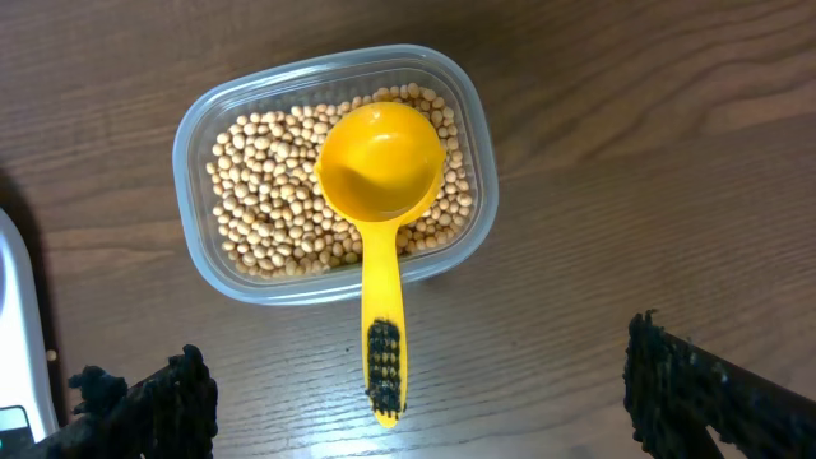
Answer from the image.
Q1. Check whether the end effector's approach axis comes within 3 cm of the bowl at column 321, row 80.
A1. No.

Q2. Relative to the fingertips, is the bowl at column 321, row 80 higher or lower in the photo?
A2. Higher.

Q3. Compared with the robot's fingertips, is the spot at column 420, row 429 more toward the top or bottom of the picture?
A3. Bottom.

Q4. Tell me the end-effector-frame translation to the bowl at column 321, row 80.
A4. Left by 4.4 cm, then up by 5.1 cm, then forward by 15.7 cm.

